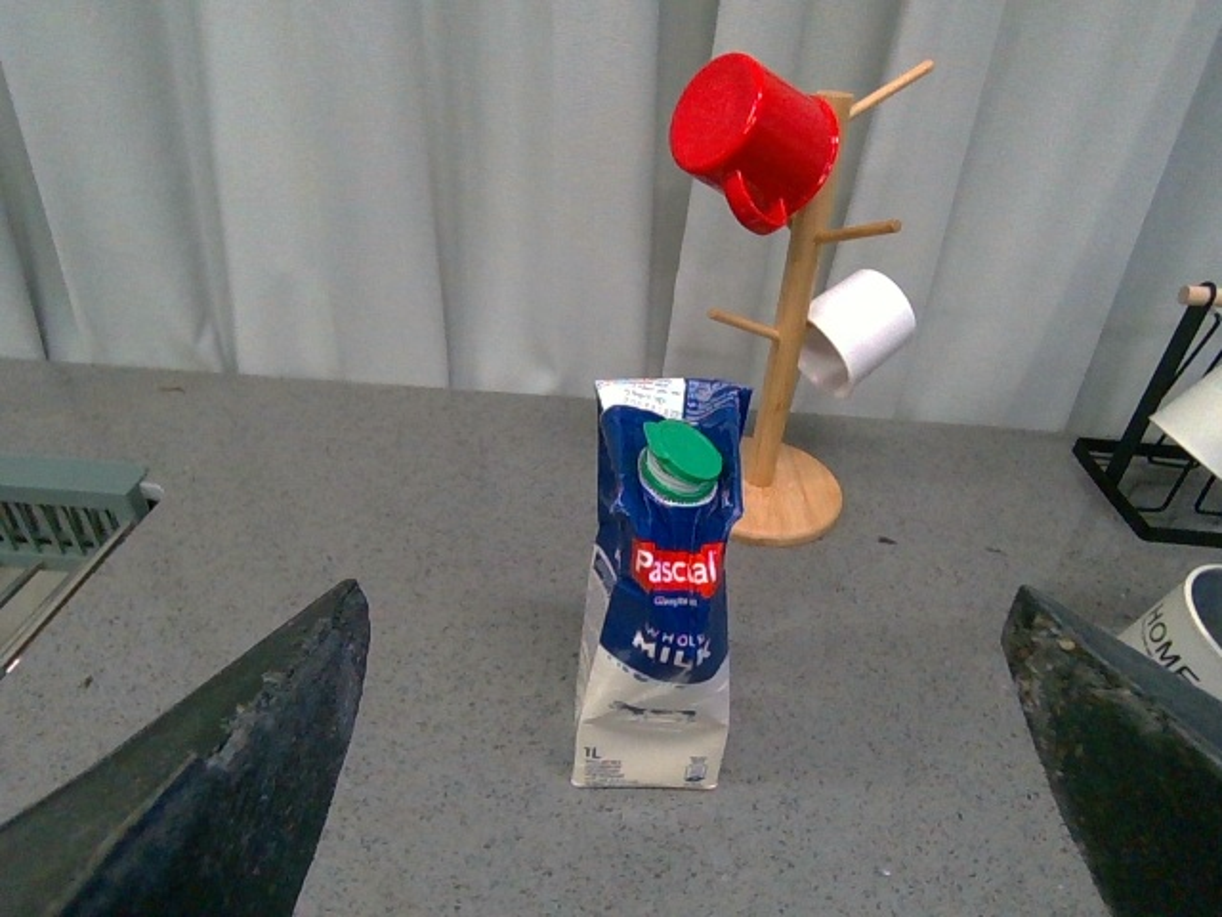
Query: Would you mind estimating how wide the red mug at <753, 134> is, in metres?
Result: Somewhere near 0.092 metres.
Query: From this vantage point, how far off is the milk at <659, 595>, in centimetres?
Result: Roughly 28.8 centimetres from the viewpoint.
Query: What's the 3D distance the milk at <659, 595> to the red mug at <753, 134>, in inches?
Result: Approximately 9.8 inches.
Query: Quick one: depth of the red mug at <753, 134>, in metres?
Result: I'd estimate 0.391 metres.
